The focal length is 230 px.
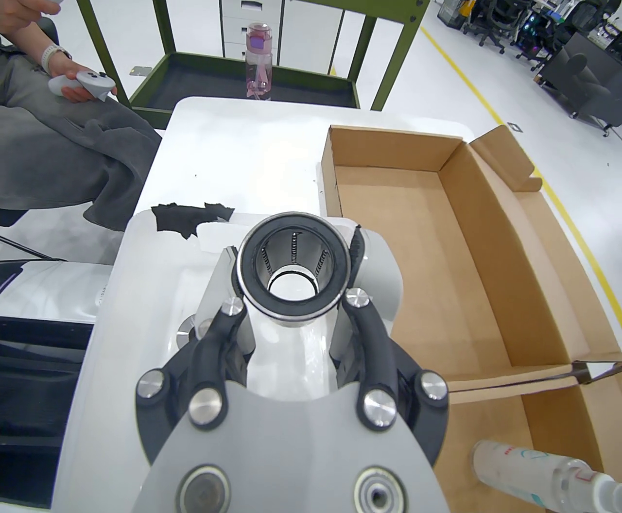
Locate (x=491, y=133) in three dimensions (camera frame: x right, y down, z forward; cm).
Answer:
(28.7, -17.4, 32.9)

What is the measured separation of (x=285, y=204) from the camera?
0.333 metres

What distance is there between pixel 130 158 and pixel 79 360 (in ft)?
1.655

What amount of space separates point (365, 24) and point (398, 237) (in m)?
0.774

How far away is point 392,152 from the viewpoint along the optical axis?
35.5 cm

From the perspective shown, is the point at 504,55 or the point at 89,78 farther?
the point at 504,55

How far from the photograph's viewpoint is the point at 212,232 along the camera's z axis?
0.701 ft

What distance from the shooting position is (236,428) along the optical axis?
0.053 metres

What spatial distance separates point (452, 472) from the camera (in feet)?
0.665

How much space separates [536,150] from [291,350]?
8.240 feet

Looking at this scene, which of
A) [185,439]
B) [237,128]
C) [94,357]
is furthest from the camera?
[237,128]

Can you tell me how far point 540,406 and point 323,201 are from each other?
346mm

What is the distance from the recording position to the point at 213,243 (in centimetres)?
23.1

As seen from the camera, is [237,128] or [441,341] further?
[237,128]

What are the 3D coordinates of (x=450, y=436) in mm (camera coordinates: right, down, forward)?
(149, 189, 217)

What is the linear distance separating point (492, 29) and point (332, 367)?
4.948m

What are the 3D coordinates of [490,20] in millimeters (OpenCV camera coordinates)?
(2594, -3147, 2763)

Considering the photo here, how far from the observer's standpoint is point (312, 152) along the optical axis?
1.277ft

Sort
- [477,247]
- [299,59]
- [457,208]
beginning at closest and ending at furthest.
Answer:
[477,247] → [457,208] → [299,59]

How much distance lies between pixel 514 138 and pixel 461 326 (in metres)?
0.314

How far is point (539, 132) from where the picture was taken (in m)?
1.840

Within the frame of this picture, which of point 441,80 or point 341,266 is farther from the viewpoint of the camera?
point 441,80

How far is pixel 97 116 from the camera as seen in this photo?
439 millimetres
